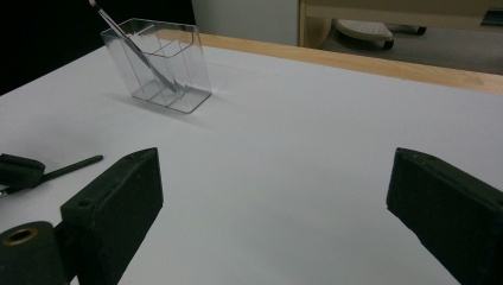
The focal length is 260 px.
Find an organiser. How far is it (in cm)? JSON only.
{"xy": [160, 65], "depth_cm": 32.1}
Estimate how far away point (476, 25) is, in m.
1.102
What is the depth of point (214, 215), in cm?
24.2
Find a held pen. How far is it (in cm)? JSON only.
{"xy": [74, 166], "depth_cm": 30.3}
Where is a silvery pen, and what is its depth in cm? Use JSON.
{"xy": [134, 49], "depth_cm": 32.6}
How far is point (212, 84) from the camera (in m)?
0.415
